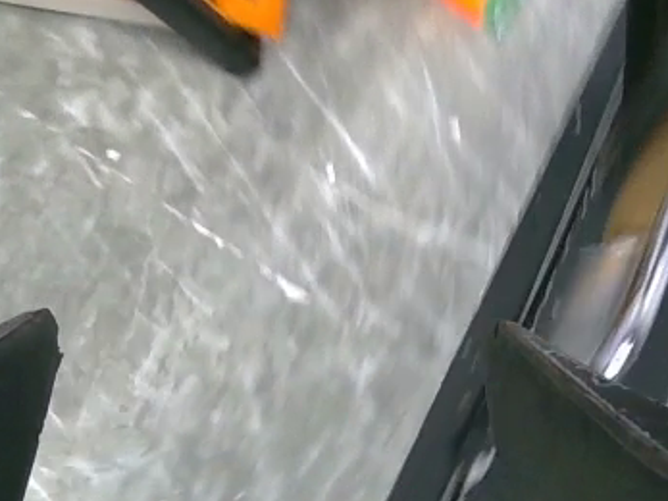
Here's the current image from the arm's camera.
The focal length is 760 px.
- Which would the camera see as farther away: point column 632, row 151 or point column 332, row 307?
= point column 332, row 307
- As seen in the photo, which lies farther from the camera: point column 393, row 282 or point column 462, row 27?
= point column 462, row 27
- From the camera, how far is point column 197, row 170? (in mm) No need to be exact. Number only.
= 476
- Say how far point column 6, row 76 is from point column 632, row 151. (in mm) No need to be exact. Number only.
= 381
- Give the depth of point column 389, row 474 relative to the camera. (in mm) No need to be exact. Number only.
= 463
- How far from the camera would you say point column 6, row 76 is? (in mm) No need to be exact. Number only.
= 452
